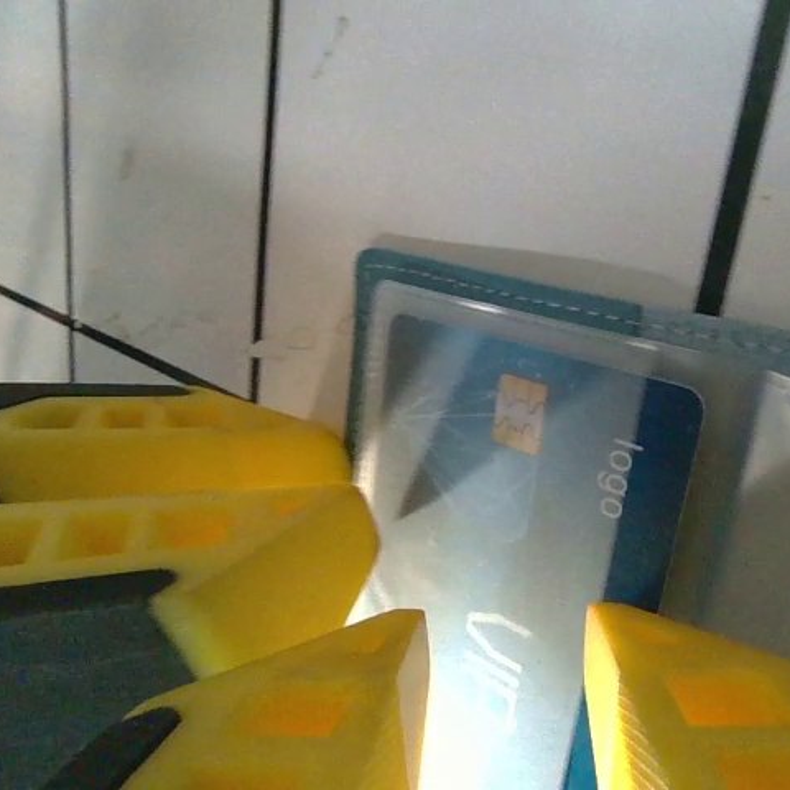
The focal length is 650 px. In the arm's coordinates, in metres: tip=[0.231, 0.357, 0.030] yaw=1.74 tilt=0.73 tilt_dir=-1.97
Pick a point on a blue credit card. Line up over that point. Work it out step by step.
Blue credit card: pixel (524, 494)
Where the gripper would land: (540, 618)
Offset right in the image ~ -0.003 m
Offset up in the image ~ 0.020 m
Image right, in the arm's axes = (cos(yaw), sin(yaw)) = (cos(1.74), sin(1.74)) = (-0.168, 0.986)
Image up, in the arm's axes = (-sin(yaw), cos(yaw)) = (-0.986, -0.168)
Move = offset right * image right + offset up * image up = -0.003 * (-0.168, 0.986) + 0.020 * (-0.986, -0.168) = (-0.019, -0.006) m
Target = tip + move = (0.231, 0.357) + (-0.019, -0.006) = (0.212, 0.351) m
Distance to move = sqrt((-0.019)**2 + (-0.006)**2) = 0.01992 m
Lined up before the move (within 0.02 m)? 0.01992 < 0.02, so yes
